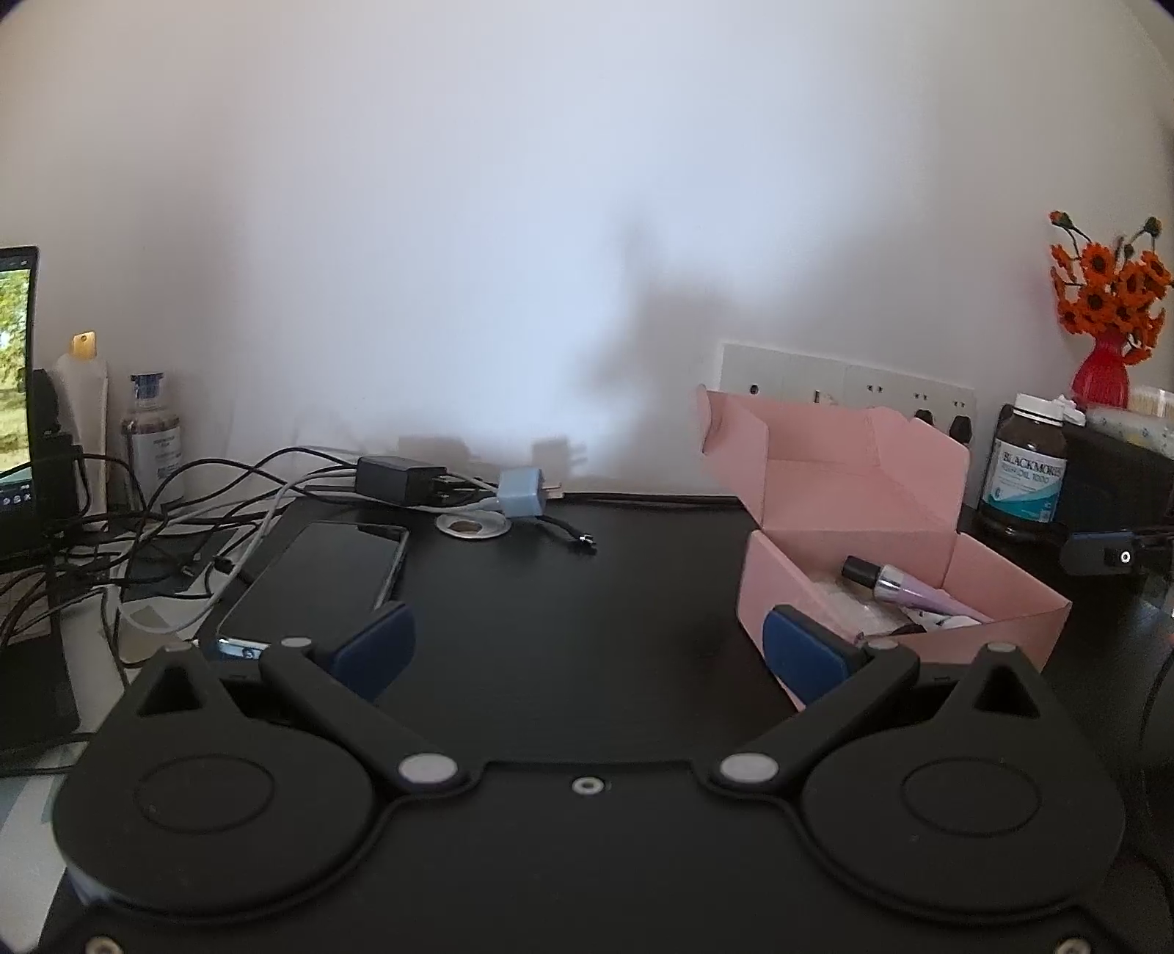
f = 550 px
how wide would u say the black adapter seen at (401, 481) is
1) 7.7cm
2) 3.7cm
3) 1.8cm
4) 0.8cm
2) 3.7cm
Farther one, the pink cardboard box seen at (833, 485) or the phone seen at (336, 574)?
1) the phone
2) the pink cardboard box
2) the pink cardboard box
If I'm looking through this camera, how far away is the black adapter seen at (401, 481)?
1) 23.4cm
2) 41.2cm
2) 41.2cm
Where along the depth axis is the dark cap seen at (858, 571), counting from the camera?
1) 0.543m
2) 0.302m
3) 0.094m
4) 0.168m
2) 0.302m
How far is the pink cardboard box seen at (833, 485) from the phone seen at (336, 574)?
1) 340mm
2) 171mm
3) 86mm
1) 340mm
